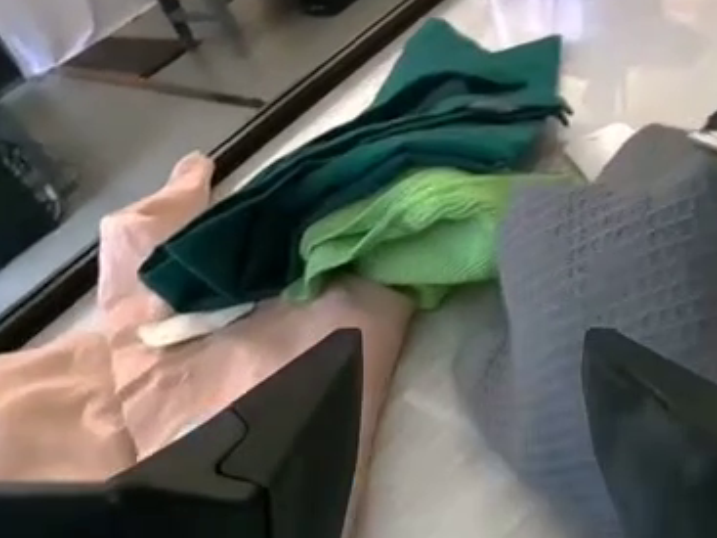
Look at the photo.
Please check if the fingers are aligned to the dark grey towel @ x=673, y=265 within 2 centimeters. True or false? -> False
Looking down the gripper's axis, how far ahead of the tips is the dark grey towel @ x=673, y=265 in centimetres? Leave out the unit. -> 3.7
